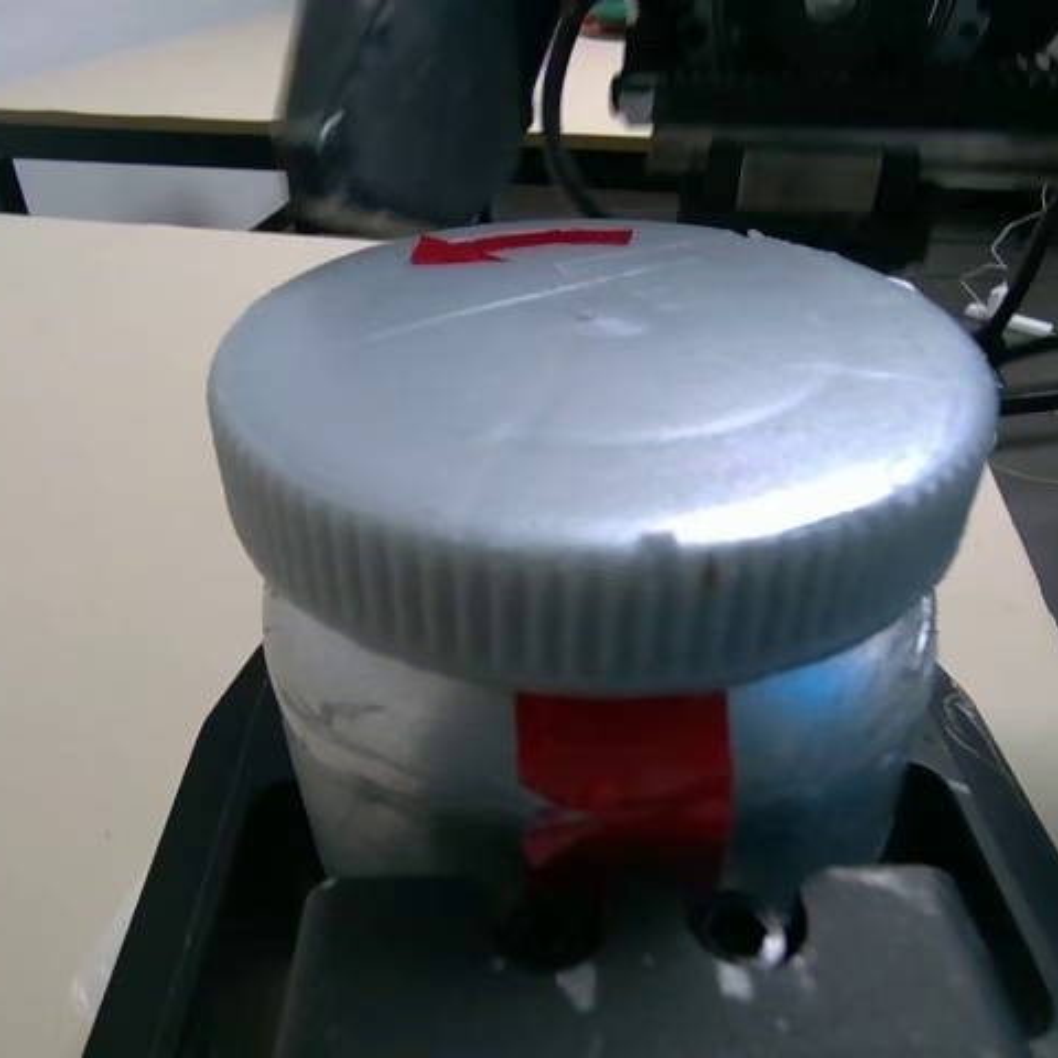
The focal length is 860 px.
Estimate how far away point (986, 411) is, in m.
0.06
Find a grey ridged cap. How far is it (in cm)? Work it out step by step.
Pixel: (679, 457)
Opposite edges: (217, 447), (982, 465)
Span in pixels = √((982 − 217)² + (465 − 447)²) = 765 px
True span ≈ 5.4 cm
Depth = focal length × true span ÷ span in pixels = 860 × 5.4 ÷ 765 = 6.1 cm
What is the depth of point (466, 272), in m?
0.08
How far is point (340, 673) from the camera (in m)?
0.07
